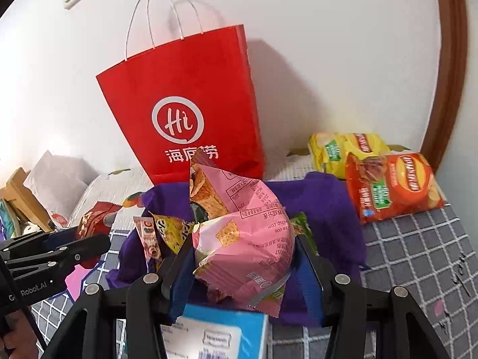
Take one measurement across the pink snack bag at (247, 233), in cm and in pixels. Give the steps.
Physical size ~ 5.1 cm
Edges: (192, 230), (294, 237)
Size in pixels = sqrt((294 - 192)**2 + (237 - 230)**2) = 102 px
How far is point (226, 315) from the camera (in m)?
0.18
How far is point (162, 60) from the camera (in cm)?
22.1
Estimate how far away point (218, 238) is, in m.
0.10
